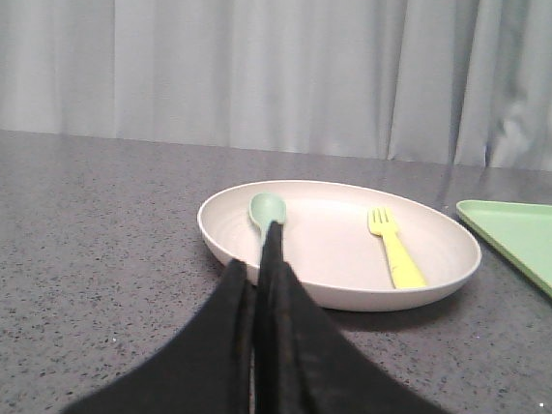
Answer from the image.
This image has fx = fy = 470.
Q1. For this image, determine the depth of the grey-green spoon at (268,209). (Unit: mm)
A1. about 441 mm

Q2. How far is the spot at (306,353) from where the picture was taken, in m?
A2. about 0.078 m

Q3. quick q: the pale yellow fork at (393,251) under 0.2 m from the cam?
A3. nope

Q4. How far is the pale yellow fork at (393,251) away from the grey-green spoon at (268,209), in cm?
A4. about 11.9 cm

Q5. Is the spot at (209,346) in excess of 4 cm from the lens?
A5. yep

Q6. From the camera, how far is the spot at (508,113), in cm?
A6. about 77.0 cm

